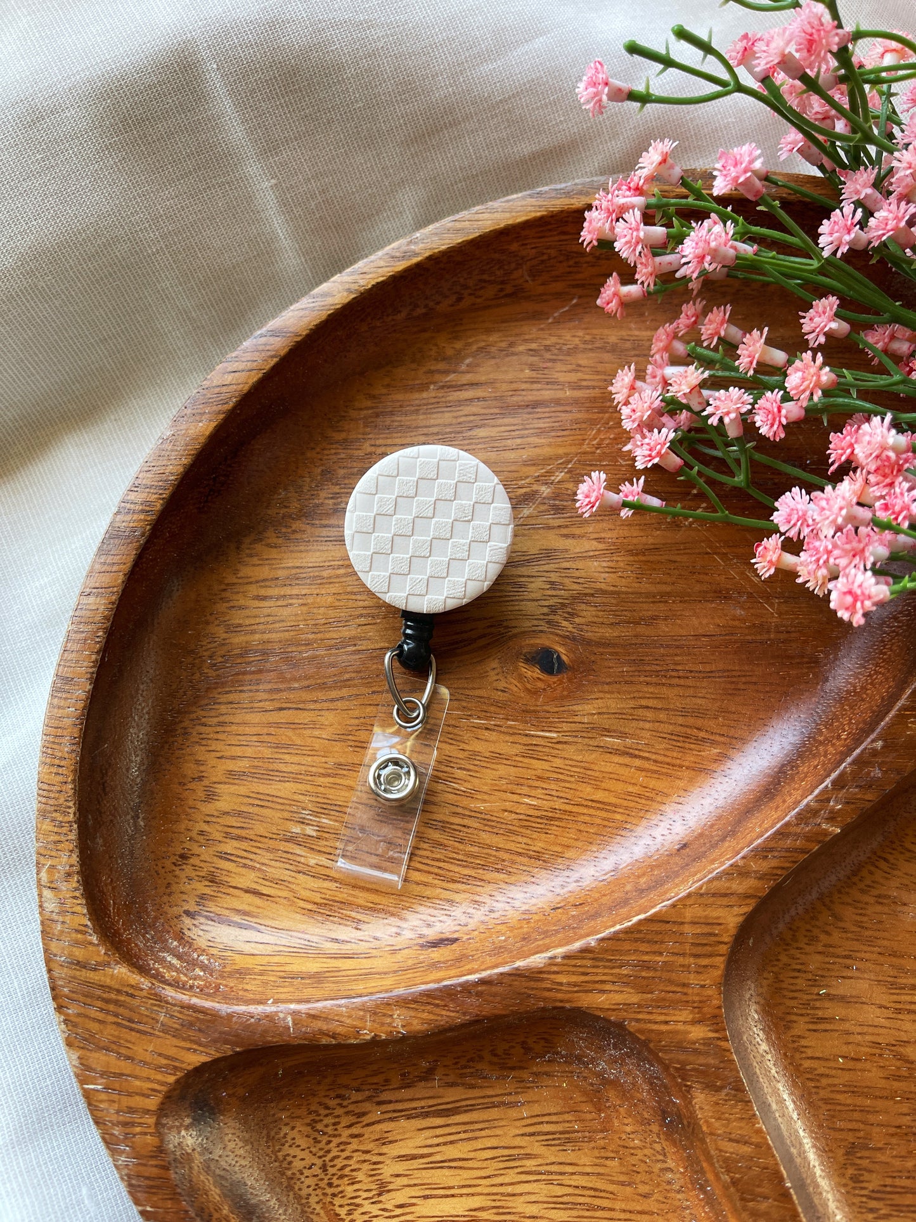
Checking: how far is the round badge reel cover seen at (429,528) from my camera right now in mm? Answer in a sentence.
Measured from the camera, the round badge reel cover seen at (429,528) is 265 mm away.

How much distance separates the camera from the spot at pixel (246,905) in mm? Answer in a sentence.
Along the camera's viewing axis, the spot at pixel (246,905) is 267 mm out.

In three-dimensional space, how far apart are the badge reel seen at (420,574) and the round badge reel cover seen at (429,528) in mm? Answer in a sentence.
The segment joining the badge reel seen at (420,574) and the round badge reel cover seen at (429,528) has a length of 10 mm.

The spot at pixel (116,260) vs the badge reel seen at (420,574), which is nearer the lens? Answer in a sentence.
Of the spot at pixel (116,260) and the badge reel seen at (420,574), the camera is closer to the badge reel seen at (420,574).

